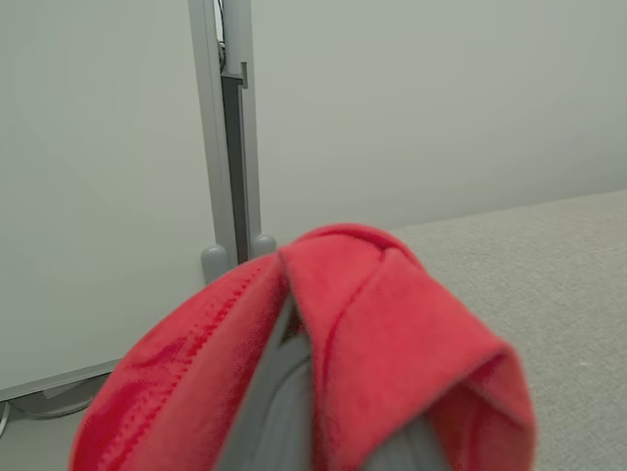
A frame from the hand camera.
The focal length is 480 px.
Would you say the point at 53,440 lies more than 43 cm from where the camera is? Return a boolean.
True
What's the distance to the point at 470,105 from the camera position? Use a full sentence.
The camera sees the point at 470,105 at a depth of 78.9 cm.
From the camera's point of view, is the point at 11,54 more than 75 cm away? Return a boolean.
False
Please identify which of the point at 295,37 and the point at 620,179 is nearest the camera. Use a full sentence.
Of the two, the point at 295,37 and the point at 620,179, the one nearest the camera is the point at 295,37.
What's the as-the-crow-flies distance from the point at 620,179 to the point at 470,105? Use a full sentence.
The actual distance between the point at 620,179 and the point at 470,105 is close to 48.9 cm.
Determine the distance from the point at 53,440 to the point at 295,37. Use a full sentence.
The straight-line distance between the point at 53,440 and the point at 295,37 is 66.9 cm.
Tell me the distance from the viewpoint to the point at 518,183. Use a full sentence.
Looking through the camera, the point at 518,183 is about 90.7 cm away.
